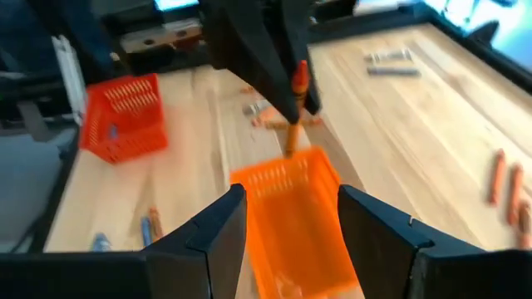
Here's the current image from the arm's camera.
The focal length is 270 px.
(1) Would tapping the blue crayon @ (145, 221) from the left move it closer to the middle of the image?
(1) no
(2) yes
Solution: (2)
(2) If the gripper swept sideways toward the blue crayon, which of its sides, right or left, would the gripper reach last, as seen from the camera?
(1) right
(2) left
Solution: (2)
